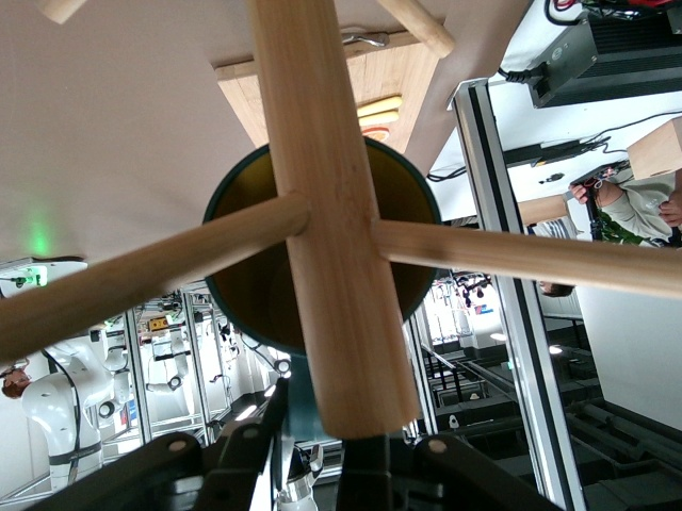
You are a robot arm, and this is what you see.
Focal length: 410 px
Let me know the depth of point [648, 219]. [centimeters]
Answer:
Approx. 153.6 cm.
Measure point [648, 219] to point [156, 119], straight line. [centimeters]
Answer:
Approx. 171.9 cm.
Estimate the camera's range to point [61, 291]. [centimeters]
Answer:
Approx. 6.5 cm.
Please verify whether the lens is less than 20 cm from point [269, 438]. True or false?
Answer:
True.
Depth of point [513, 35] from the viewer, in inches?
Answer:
Approx. 18.5 in.
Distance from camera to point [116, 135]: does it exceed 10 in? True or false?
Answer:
True.
